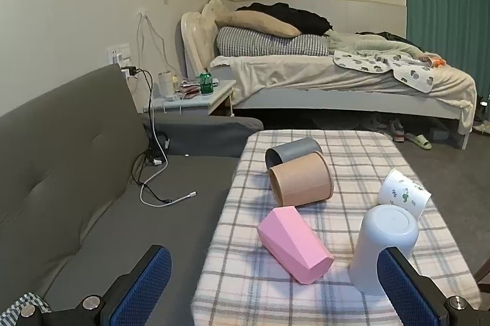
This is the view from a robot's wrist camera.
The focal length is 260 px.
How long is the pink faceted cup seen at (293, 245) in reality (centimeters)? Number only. 10.9
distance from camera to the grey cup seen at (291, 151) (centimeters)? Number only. 49.0
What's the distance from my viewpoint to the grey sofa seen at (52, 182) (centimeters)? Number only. 54.7
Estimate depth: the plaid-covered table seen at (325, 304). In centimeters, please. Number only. 28.7
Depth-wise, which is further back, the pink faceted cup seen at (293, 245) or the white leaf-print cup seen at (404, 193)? white leaf-print cup
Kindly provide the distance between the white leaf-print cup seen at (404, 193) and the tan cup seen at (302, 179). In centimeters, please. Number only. 17.1
